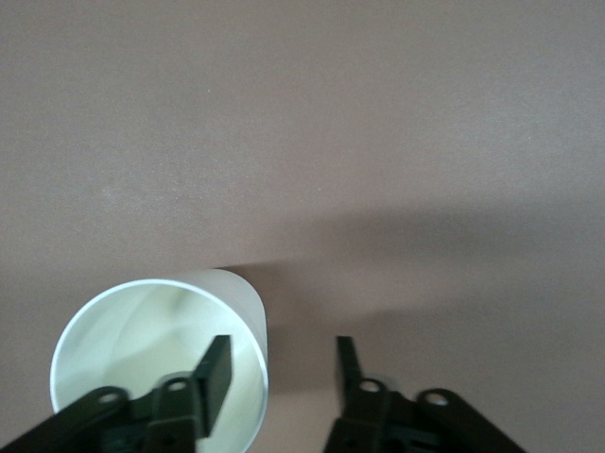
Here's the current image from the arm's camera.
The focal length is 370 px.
I need the depth offset of the surface at [522, 118] relative to the surface at [345, 427], please. Answer in cm. A rough figure will do.
11
how far is the surface at [345, 427] from the surface at [189, 348] in real life
Answer in cm. A rough figure will do.
14
Let me know the depth of the surface at [189, 348]. Answer in cm. A rough figure will do.
21
Now find how far the surface at [572, 415] is from the surface at [419, 358]. Answer in cm. A rough figure will do.
10
How far back from the lens is the surface at [572, 415], in cm? A rough figure will do.
21
Give me the depth of the surface at [316, 297]. Answer in cm. A rough figure will do.
21
